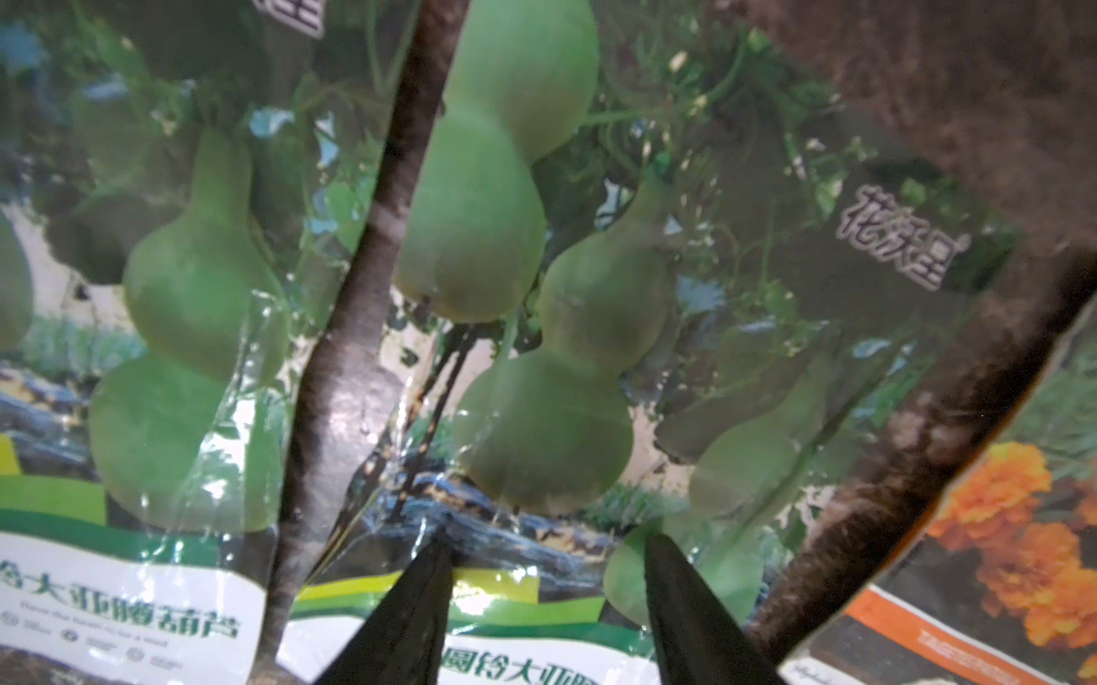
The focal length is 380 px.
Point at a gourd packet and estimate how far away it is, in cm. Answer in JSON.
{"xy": [691, 272], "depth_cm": 7.7}
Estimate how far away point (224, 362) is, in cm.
7.9
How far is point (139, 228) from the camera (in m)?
0.072
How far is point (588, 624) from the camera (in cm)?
10.3
